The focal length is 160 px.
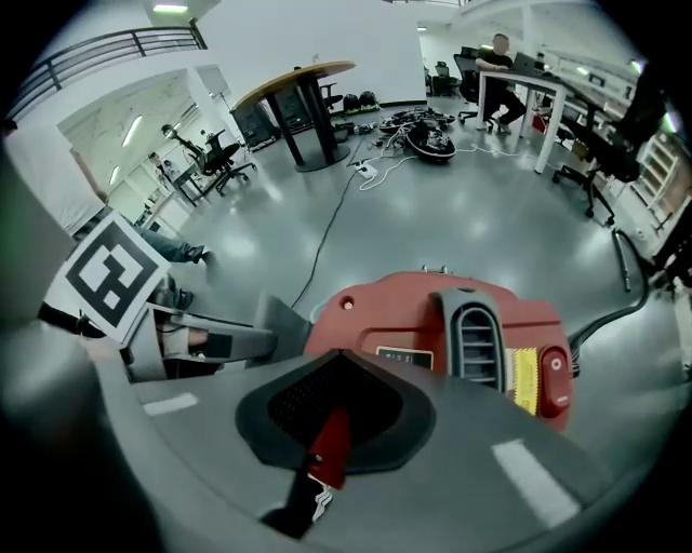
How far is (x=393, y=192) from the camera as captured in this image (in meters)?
0.80

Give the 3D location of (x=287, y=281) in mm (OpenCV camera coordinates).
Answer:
(-254, 35, 682)

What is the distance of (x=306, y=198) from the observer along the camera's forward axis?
39.08 inches

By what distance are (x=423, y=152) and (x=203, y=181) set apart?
158.54 inches

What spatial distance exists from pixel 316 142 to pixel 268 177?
788 millimetres

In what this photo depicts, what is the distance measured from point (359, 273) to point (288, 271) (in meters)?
0.33

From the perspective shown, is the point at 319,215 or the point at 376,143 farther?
the point at 376,143

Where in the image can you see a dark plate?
[404, 355]

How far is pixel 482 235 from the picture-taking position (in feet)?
1.79

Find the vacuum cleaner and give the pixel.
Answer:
[378, 314]

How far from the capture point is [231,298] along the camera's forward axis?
72.1 centimetres

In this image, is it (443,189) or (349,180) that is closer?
(443,189)

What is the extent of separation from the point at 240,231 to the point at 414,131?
55.64 inches

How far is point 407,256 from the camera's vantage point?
594 millimetres

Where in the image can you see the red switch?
(555, 381)

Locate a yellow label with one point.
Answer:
(524, 381)

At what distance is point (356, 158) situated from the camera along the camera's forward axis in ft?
3.73

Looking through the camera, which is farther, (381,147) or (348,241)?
(381,147)

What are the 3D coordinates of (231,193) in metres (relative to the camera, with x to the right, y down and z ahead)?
(-1.335, -0.933, 1.579)

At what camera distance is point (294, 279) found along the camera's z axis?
0.68 m

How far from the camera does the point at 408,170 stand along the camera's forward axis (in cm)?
88.9
